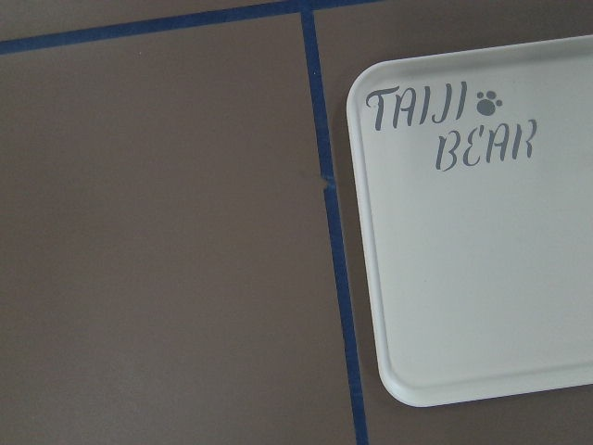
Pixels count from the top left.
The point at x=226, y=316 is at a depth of 34.5 cm.
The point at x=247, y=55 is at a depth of 33.1 cm.
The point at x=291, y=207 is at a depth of 33.9 cm.
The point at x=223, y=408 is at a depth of 35.0 cm.
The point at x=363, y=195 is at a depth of 33.4 cm.
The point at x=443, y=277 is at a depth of 34.1 cm.
